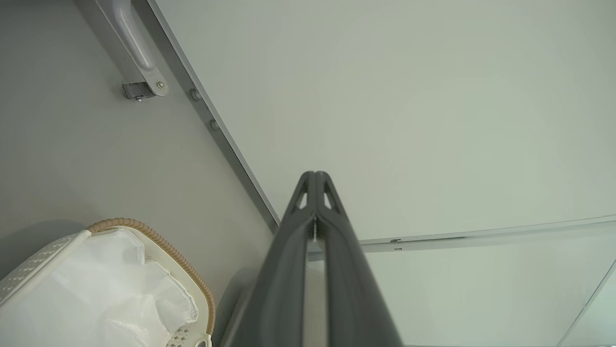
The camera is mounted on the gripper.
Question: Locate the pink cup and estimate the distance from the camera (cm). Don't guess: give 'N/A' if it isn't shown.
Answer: N/A

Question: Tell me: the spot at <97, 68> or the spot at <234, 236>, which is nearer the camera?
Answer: spot at <97, 68>

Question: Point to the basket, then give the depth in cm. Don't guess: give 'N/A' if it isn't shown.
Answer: <159, 243>, 35.8 centimetres

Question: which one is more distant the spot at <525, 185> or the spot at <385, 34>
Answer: spot at <525, 185>

